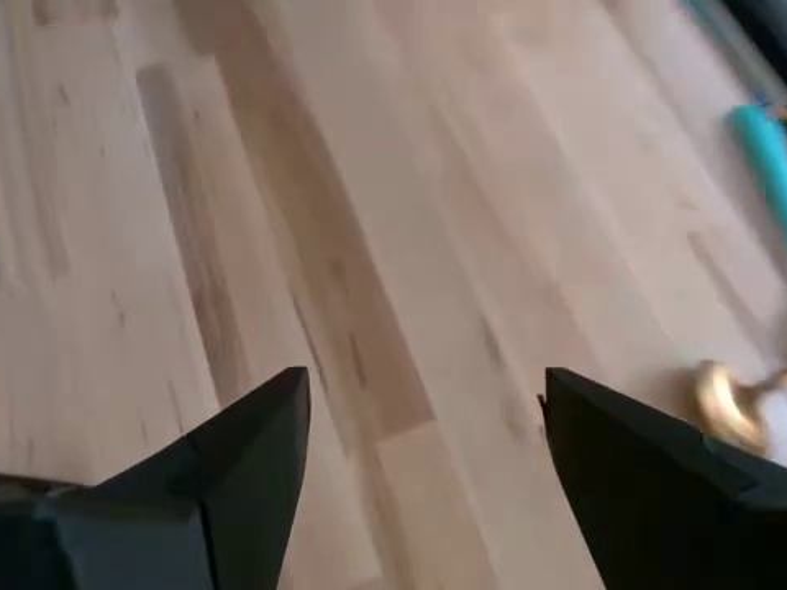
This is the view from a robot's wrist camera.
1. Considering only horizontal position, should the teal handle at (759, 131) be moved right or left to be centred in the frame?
left
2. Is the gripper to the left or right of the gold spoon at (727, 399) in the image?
left
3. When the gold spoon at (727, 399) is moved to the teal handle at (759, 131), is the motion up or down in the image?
up
